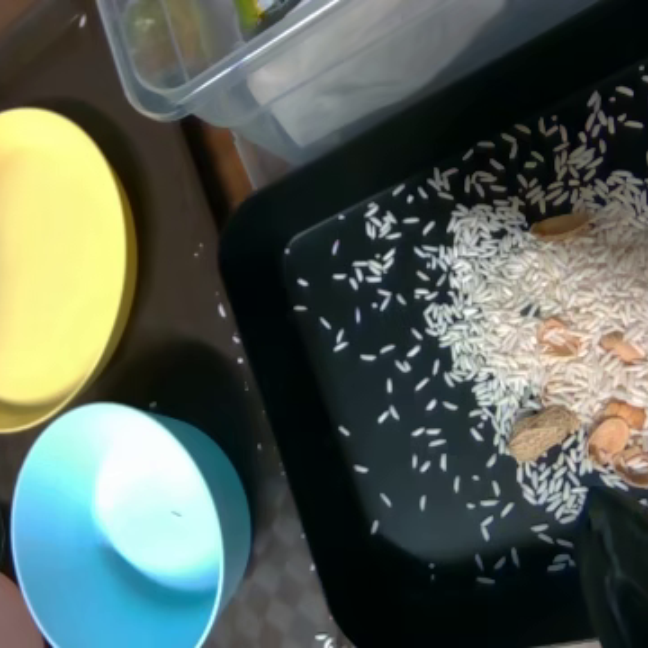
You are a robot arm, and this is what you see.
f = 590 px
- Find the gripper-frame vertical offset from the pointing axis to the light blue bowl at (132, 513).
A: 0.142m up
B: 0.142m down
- B
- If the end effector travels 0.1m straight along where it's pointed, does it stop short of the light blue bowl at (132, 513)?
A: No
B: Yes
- B
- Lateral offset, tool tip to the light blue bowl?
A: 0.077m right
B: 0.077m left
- B
